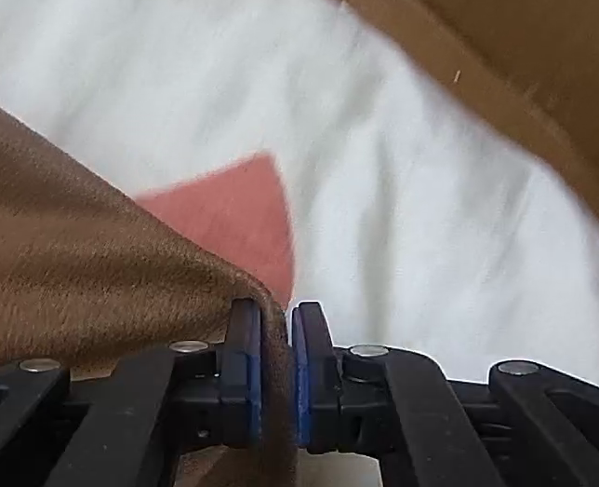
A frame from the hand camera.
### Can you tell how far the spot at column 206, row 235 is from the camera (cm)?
16.6

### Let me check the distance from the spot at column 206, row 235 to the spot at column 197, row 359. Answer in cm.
6.9

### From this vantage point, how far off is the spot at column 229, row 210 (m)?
0.169

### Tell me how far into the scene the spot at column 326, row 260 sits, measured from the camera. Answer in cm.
17.3

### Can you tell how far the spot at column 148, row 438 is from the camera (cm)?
7.3

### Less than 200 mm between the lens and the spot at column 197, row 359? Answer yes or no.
Yes

